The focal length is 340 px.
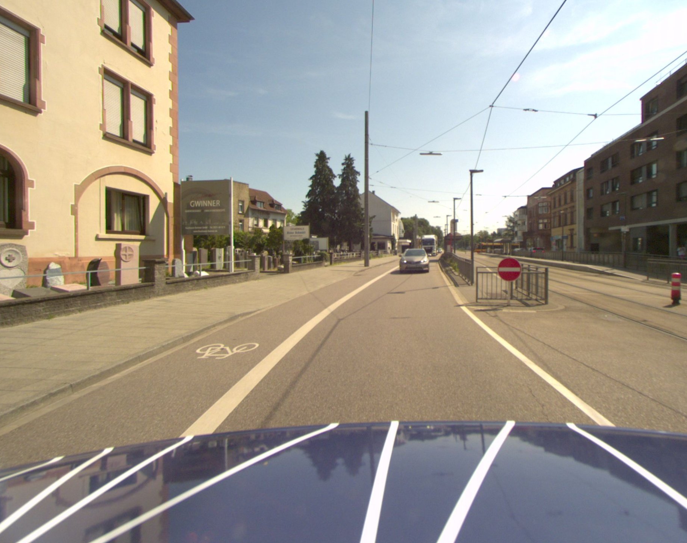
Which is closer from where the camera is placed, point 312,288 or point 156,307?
point 156,307

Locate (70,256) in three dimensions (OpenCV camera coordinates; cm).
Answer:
(-780, -50, 1142)

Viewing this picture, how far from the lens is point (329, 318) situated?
8516 mm

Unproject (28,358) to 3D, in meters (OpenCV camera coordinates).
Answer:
(-4.49, 1.24, 5.88)

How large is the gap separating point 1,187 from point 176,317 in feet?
17.8

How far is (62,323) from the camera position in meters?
7.93

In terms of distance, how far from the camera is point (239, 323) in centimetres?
837

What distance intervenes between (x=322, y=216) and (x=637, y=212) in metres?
39.7

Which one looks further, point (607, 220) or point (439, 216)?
point (439, 216)

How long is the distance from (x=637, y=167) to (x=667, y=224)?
8010 millimetres

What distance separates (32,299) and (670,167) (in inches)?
1660

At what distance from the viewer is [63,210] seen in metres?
11.2

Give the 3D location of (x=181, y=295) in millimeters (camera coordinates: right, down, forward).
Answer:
(-4683, 685, 11228)

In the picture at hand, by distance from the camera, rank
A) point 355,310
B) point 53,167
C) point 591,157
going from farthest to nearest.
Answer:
point 591,157 > point 53,167 > point 355,310

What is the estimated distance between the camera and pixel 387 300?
1072 cm

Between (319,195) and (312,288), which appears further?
(319,195)

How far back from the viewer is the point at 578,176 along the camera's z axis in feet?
158

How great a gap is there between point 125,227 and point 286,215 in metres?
54.5

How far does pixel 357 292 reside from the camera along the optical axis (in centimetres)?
1283

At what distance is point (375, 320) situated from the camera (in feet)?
25.7

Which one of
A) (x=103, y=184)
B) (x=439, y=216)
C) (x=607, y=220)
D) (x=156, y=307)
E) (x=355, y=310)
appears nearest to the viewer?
(x=355, y=310)

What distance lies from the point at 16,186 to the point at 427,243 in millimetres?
57368

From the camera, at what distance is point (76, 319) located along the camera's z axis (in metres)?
8.18
